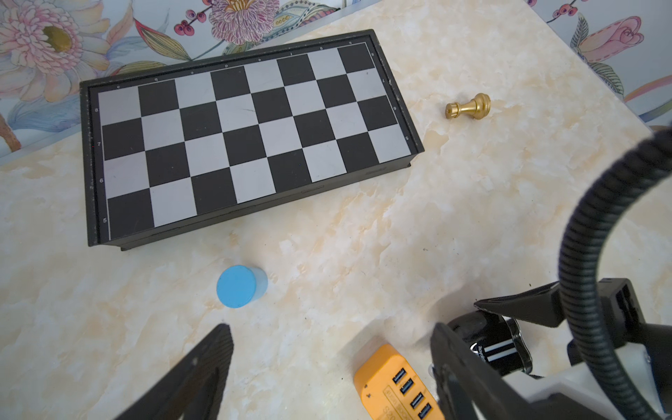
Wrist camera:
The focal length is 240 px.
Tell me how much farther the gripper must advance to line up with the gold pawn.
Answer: 254 millimetres
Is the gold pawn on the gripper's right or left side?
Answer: right
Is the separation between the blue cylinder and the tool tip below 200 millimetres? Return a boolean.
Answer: true
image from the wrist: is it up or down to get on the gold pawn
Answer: up
